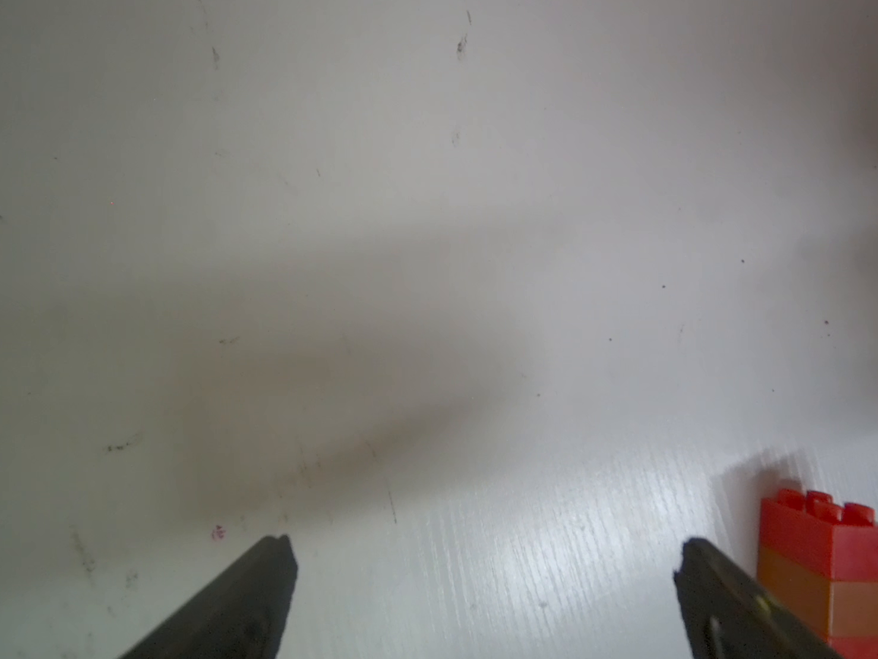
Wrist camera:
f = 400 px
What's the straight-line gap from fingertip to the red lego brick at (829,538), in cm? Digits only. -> 14.8
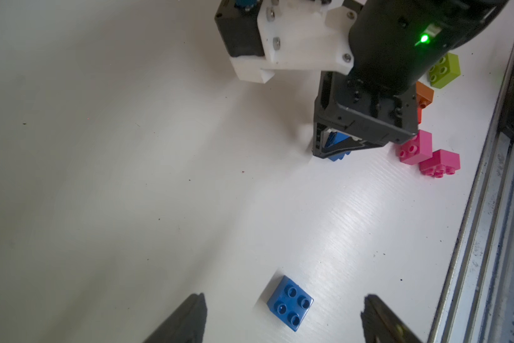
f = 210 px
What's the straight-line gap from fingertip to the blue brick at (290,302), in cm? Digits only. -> 11.7
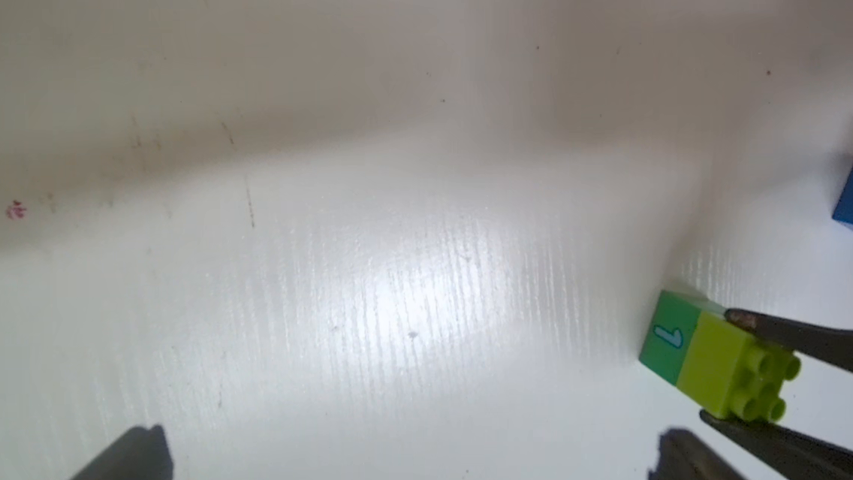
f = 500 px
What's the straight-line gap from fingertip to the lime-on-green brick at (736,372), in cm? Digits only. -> 15.4
